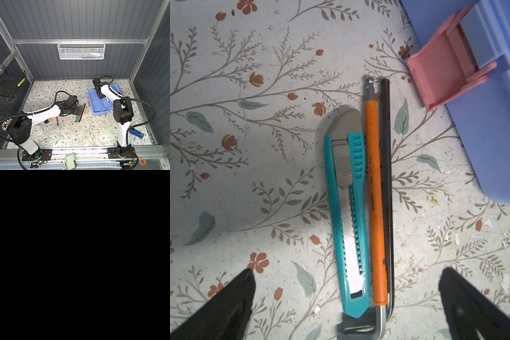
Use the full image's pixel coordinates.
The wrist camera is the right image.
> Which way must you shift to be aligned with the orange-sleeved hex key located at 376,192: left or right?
right
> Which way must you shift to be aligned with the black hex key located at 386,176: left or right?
right
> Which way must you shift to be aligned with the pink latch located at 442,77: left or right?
right
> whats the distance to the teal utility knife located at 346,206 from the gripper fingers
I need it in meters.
0.078
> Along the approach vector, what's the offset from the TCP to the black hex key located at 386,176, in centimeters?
8.6
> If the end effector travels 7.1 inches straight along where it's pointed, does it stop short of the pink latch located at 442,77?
no
